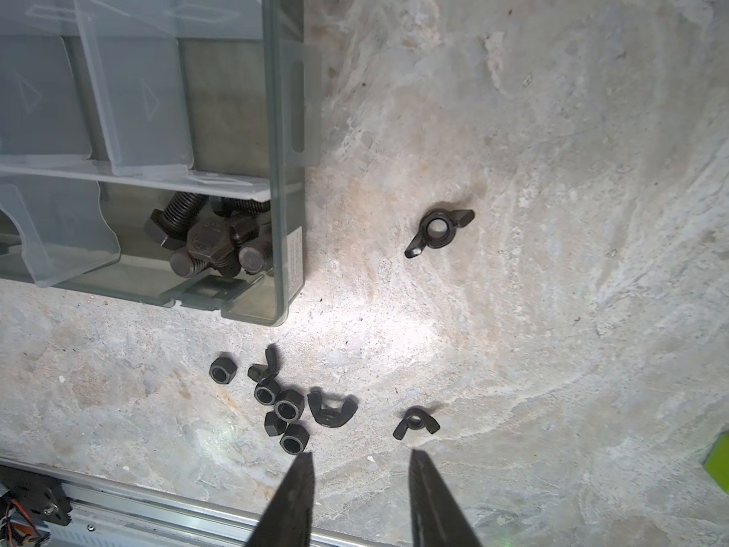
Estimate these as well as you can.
### distance from the point at (66,252) to the point at (183,77)? (Unit: inches)
4.8 in

### distance from the point at (180,426) to the point at (576,369)? (Unit: inches)
13.2 in

### distance from the point at (684,374) to the point at (692,103)? (Unit: inches)
5.6 in

